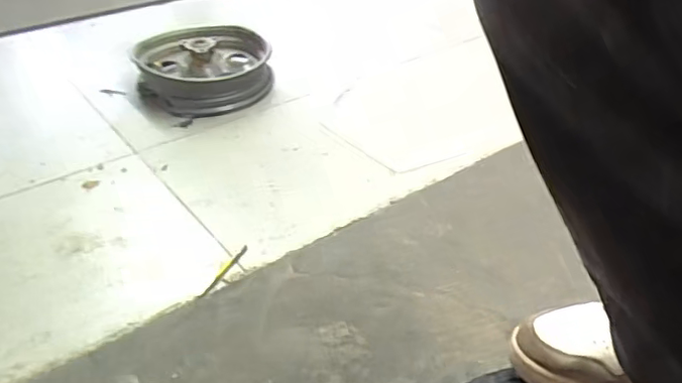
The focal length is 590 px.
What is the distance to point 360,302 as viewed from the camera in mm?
700

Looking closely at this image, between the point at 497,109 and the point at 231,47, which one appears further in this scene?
the point at 497,109

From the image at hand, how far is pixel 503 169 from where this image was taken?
932mm

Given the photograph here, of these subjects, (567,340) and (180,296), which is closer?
(567,340)

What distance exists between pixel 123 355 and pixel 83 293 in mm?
134

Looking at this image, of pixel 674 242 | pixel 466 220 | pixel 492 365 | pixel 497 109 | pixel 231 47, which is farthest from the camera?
pixel 497 109

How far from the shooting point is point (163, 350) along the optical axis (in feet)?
2.097

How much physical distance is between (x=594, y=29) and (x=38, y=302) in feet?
2.364

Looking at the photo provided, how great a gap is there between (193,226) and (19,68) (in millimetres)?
1140

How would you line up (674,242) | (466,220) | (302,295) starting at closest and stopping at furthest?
(674,242), (302,295), (466,220)

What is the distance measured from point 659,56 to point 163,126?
0.992 m

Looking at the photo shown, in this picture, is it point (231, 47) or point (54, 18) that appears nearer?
point (231, 47)

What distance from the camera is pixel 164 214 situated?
33.46 inches

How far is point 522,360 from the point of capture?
50.0cm

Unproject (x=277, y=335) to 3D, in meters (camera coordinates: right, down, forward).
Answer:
(-0.070, 0.160, 0.653)

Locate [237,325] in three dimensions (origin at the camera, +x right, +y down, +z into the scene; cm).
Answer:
(-11.8, 15.2, 66.8)

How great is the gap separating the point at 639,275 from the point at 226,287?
0.510 metres

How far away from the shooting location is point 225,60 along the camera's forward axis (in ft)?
4.091

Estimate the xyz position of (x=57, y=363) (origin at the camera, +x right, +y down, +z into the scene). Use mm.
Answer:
(-311, 189, 643)

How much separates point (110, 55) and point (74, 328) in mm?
1232

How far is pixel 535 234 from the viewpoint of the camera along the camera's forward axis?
0.788m

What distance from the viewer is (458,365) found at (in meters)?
0.624

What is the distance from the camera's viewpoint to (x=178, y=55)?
3.974 feet
